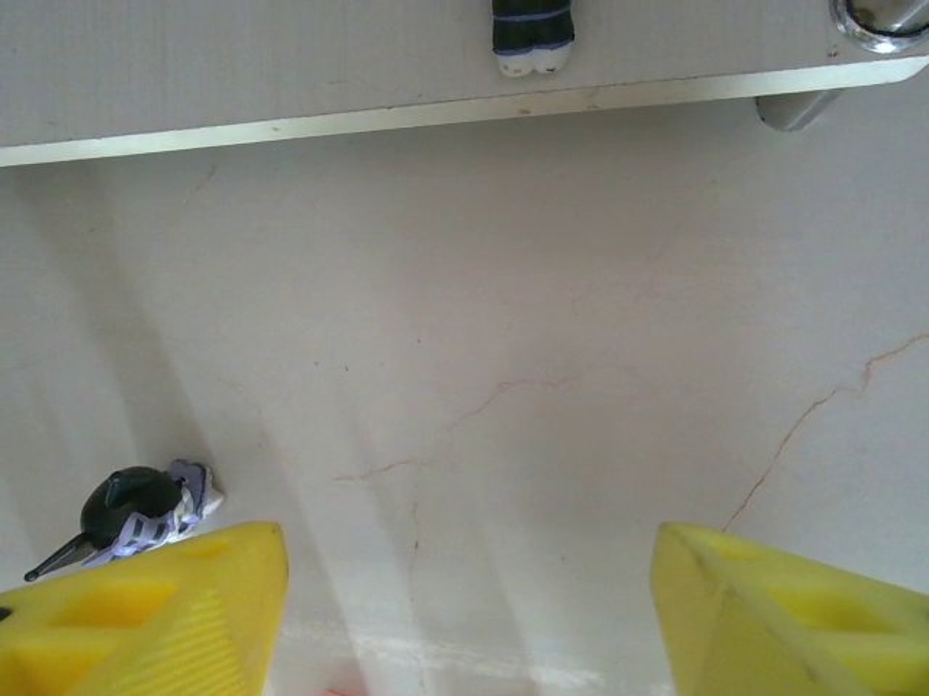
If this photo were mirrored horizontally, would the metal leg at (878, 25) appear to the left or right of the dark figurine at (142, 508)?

left

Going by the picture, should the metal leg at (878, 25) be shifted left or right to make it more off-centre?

right

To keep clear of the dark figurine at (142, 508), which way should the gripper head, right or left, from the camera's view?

right

